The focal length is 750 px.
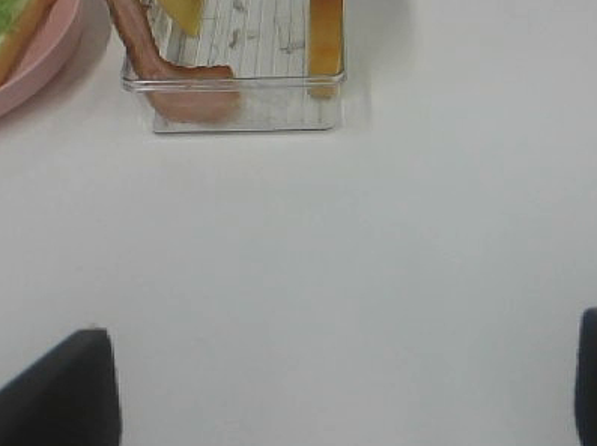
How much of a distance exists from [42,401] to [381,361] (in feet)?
0.957

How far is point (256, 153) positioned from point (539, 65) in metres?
0.201

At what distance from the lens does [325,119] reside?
46.9 cm

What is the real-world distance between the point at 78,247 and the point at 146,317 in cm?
6.4

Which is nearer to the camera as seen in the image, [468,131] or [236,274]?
[236,274]

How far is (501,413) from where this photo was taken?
0.354 metres

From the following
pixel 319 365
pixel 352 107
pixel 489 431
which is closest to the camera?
pixel 489 431

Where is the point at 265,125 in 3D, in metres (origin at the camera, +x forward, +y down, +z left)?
(0.472, -0.062, 0.021)

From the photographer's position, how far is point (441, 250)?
41.2 centimetres

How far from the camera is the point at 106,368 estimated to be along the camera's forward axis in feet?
0.382

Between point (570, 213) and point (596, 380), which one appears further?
point (570, 213)

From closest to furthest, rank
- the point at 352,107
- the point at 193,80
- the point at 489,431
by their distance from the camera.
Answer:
the point at 489,431 < the point at 193,80 < the point at 352,107

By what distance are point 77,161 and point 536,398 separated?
0.298 meters

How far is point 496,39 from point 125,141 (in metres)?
0.262

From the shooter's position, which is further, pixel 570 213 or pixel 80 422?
pixel 570 213

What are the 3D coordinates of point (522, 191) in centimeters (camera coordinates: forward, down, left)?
(43.2, -1.8, -13.1)

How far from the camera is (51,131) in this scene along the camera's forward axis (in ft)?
1.595

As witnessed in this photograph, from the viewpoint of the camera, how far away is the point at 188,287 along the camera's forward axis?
409 mm

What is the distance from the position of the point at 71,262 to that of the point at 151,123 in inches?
4.15

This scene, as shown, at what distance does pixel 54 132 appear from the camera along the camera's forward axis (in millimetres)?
485

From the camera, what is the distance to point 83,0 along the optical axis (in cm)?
56.7

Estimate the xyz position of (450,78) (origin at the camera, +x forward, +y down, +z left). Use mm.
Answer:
(493, -96, -101)

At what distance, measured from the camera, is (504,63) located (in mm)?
499
